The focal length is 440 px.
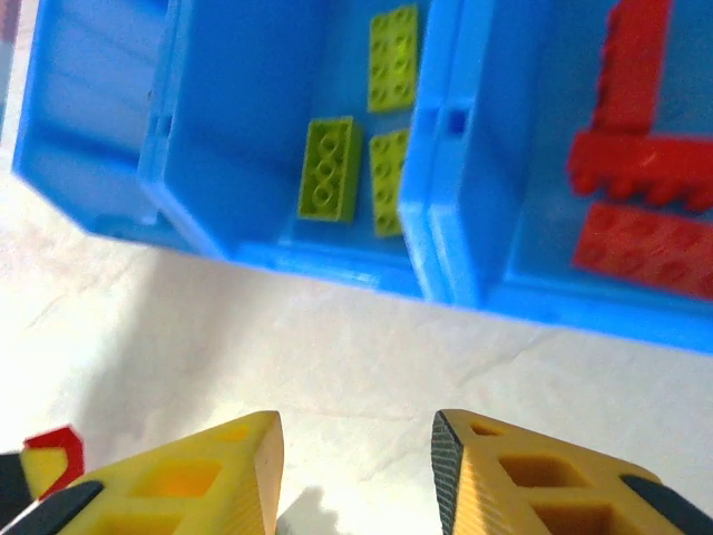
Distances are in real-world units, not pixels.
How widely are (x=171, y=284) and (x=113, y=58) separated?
0.18m

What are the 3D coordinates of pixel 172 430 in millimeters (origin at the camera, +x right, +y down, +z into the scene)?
(-150, 135, 364)

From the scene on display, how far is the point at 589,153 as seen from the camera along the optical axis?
19.7cm

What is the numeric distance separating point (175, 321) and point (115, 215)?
0.10 meters

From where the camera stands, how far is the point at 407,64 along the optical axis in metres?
0.27

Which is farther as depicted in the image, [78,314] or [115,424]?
[78,314]

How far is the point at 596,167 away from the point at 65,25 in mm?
357

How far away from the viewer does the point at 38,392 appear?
0.47 m

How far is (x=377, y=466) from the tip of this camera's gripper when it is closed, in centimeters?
20.2

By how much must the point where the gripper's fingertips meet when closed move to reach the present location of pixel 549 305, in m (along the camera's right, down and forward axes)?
(0.081, -0.020, 0.089)

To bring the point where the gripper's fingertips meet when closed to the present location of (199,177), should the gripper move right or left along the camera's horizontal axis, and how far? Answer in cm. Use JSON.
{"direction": "left", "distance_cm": 8.5}

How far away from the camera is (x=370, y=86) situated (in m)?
0.28

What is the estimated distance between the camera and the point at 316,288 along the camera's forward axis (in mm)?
306

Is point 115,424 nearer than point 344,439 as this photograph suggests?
No

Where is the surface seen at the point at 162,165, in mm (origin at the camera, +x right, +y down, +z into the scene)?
(-97, -53, 222)

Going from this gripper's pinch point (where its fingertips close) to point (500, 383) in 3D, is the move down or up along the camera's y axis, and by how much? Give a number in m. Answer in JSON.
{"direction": "down", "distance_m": 0.029}

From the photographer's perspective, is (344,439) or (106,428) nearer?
(344,439)

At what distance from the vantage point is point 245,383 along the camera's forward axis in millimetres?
330

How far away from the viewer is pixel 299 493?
300mm

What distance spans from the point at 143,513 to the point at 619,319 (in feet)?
0.57

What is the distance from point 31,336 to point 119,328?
0.16 metres

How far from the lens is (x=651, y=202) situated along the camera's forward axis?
199 mm

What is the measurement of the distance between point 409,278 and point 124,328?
0.31m

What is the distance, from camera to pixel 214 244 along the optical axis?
0.843 ft

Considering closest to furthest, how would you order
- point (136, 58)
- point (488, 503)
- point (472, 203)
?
point (488, 503) < point (472, 203) < point (136, 58)

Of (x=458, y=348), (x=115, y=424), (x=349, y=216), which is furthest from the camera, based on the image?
(x=115, y=424)

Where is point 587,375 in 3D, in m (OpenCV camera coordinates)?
(0.121, 0.054, 0.222)
